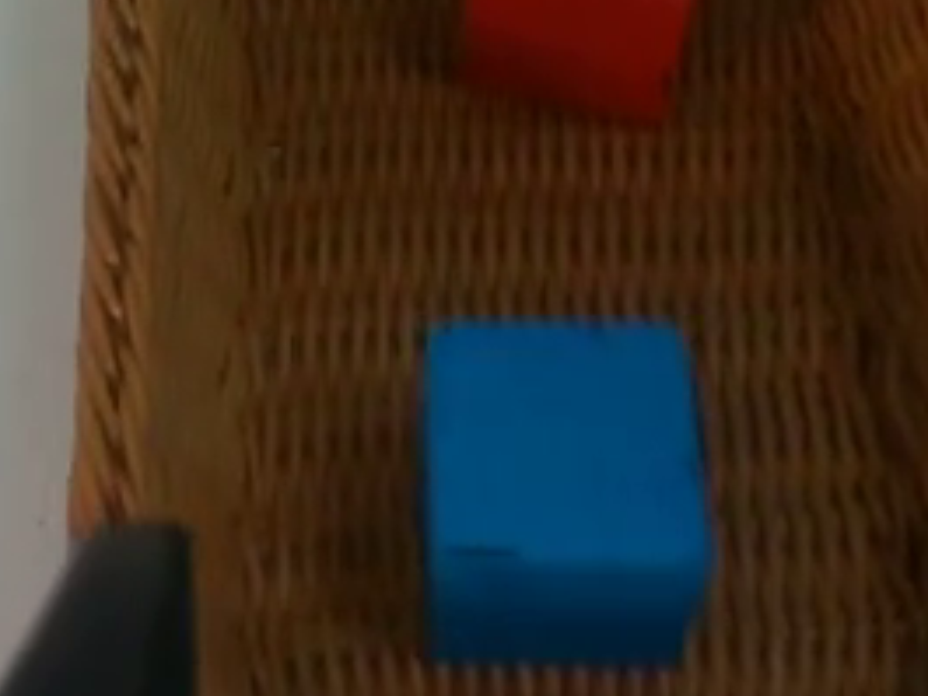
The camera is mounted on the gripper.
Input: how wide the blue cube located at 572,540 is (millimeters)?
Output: Approximately 50 mm
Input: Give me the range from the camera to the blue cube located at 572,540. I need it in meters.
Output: Approximately 0.383 m
